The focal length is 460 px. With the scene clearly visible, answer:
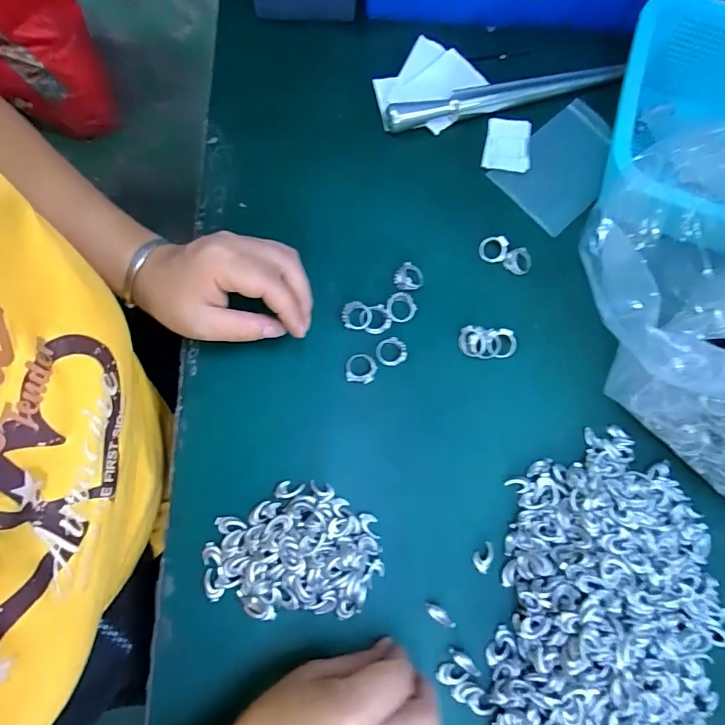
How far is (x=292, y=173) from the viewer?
0.40 metres

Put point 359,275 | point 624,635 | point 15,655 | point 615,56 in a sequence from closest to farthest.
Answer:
point 15,655 → point 624,635 → point 359,275 → point 615,56

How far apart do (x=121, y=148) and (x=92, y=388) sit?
1.40 meters

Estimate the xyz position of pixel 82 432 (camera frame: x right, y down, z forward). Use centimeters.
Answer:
(-13.1, 3.3, 21.6)

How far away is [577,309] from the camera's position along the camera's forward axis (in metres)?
0.38

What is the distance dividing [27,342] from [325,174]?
280 millimetres

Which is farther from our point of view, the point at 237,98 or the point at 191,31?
the point at 191,31

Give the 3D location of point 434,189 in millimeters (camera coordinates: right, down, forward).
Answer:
(61, -148, 395)

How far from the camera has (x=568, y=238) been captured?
39.0cm

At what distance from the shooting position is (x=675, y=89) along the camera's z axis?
39.2 cm

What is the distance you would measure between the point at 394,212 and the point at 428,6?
20.0cm

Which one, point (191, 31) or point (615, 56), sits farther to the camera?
point (191, 31)

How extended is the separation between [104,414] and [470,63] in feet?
1.39

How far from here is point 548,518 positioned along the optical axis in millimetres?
326

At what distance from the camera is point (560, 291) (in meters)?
0.38

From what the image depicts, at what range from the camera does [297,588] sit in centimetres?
30.1

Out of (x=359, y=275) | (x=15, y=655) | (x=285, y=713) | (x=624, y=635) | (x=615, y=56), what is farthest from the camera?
(x=615, y=56)

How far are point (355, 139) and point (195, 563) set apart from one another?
1.185 ft

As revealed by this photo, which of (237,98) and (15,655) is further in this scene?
(237,98)

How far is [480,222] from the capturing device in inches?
15.40

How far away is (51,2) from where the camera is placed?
3.461 ft

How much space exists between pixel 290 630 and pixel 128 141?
146.2 centimetres

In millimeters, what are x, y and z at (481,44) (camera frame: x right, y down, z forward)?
(110, -292, 429)
